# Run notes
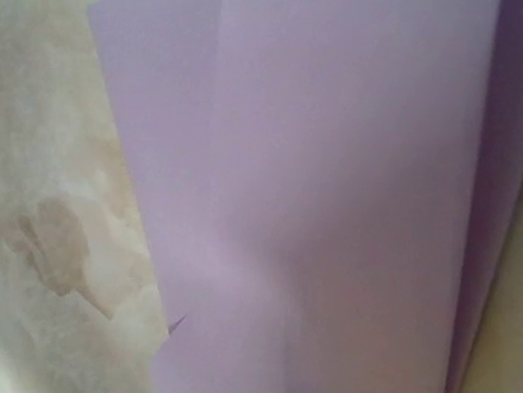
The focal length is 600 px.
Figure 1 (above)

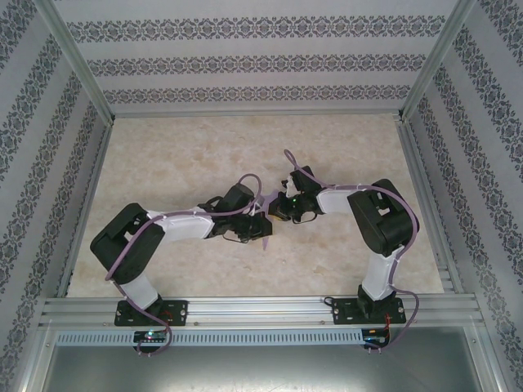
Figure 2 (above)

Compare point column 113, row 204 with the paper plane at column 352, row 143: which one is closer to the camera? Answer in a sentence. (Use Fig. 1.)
I'd say the paper plane at column 352, row 143.
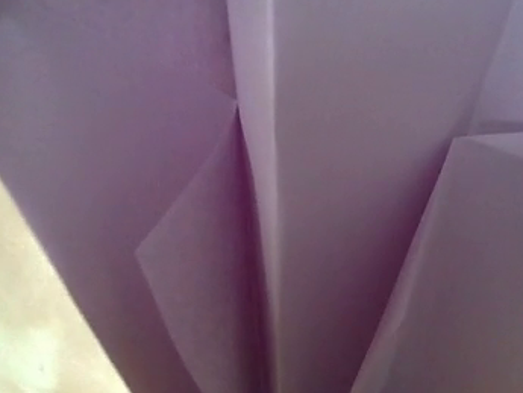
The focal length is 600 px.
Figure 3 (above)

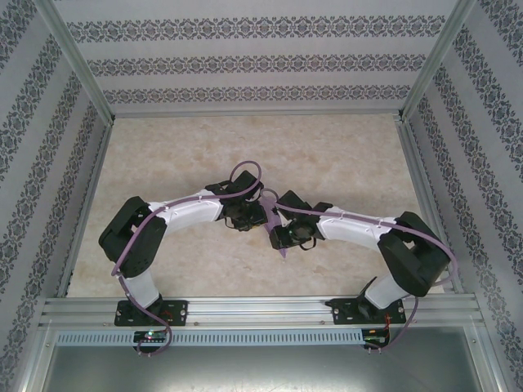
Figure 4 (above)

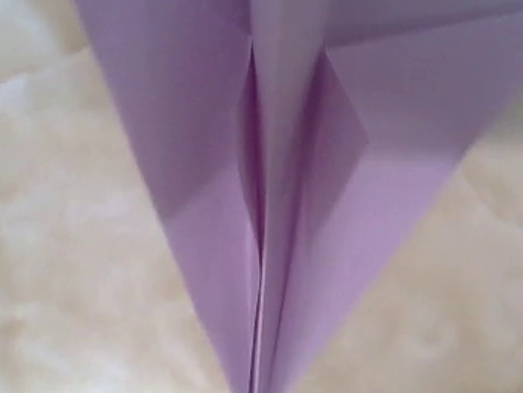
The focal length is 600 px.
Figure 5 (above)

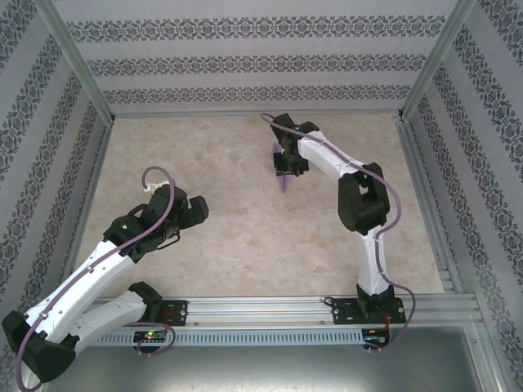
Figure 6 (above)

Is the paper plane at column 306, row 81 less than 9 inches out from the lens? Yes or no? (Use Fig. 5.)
Yes
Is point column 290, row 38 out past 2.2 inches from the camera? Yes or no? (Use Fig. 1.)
Yes
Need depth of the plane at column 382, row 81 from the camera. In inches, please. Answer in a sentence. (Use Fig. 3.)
It's 3.0 inches away.
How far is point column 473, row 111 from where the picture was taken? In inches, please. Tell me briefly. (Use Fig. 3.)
Approximately 3.1 inches.
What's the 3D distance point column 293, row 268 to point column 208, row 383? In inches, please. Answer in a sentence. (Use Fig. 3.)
The distance is about 0.9 inches.
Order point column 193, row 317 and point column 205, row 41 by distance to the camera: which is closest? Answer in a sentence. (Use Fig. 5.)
Point column 205, row 41 is nearer.
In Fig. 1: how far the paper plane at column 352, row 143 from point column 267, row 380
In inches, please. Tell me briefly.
approx 1.7 inches
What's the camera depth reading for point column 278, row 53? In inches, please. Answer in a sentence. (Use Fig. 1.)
It's roughly 2.9 inches from the lens.
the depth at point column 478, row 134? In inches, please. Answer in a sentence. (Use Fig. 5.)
Its depth is about 5.4 inches.
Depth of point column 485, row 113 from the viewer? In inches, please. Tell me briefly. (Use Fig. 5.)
5.3 inches or so.
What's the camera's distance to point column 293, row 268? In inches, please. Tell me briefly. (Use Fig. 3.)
Close to 3.3 inches.
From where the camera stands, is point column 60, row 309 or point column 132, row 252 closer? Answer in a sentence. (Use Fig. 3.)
Point column 132, row 252 is closer.
